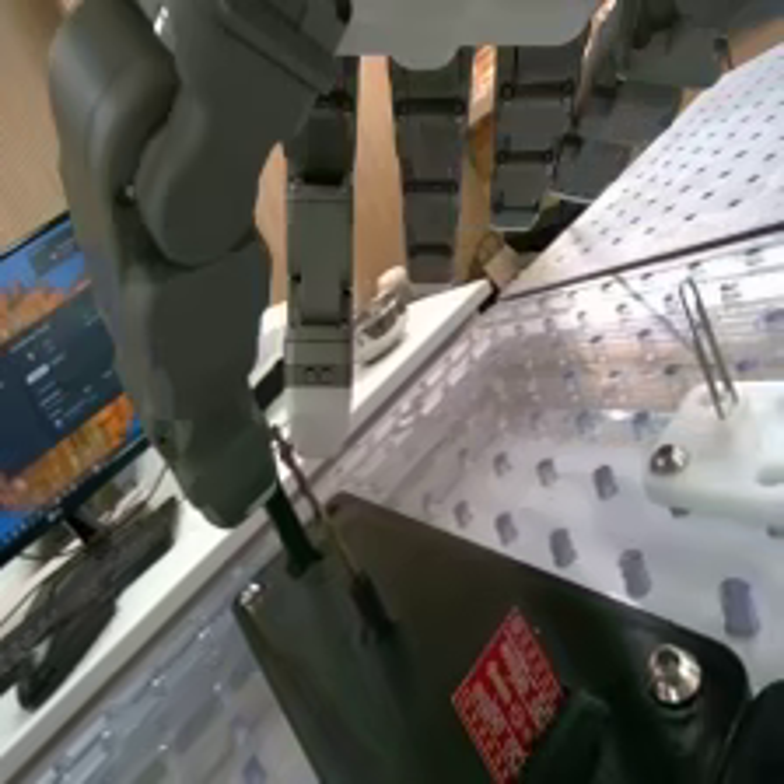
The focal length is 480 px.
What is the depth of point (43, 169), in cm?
218.8
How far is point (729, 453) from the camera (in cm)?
12.5
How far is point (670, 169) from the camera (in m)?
0.384
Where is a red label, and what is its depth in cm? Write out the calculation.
Location: (512, 691)
Opposite edges: (472, 673), (548, 723)
Size in pixels = √((548 − 472)² + (723 − 673)²) = 91 px
True size ≈ 1.9 cm
Depth = focal length × true size ÷ size in pixels = 480 × 1.9 ÷ 91 = 10.0 cm
